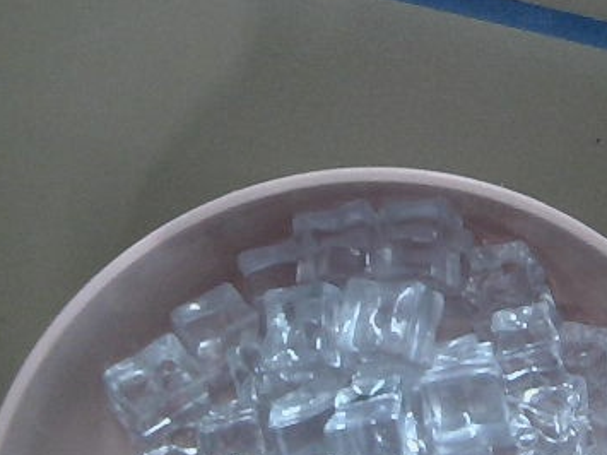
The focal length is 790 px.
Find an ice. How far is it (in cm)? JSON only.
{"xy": [388, 320], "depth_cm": 22.8}
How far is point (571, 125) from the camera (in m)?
0.290
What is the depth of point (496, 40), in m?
0.290
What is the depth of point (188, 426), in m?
0.245
